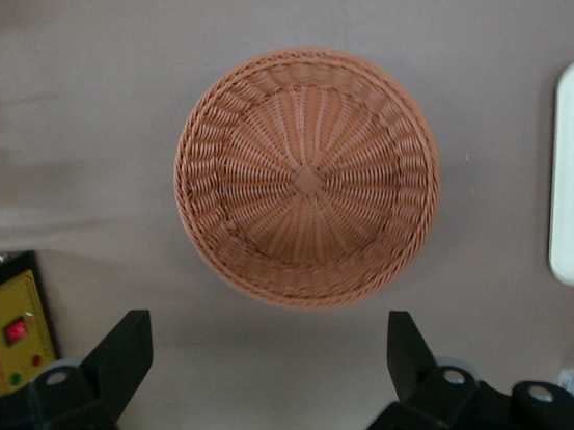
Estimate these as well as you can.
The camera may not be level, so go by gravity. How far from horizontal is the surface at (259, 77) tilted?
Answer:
approx. 56 degrees
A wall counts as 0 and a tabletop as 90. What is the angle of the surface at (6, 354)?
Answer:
approx. 1 degree
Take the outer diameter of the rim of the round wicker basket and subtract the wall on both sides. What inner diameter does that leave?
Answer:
approx. 274 mm
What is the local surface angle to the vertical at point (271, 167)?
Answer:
approx. 88 degrees
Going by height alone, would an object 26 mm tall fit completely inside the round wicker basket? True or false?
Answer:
true
